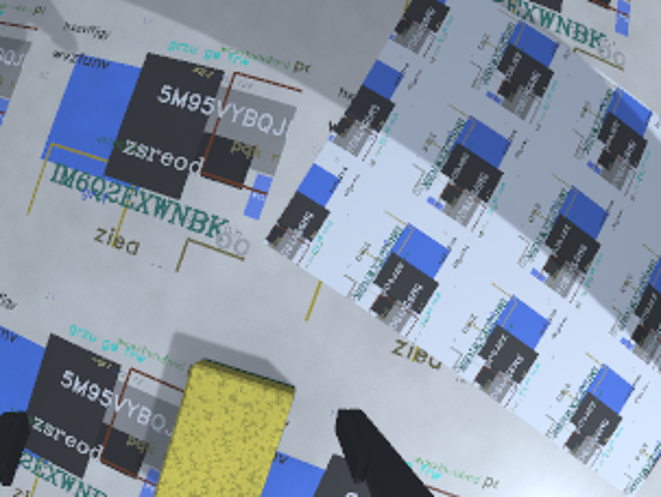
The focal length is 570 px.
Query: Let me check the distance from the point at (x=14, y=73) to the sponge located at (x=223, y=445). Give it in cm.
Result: roughly 29.1 centimetres
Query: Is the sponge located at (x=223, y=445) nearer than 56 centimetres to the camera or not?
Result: yes
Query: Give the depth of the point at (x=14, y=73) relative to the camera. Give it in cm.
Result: roughly 34.2 centimetres
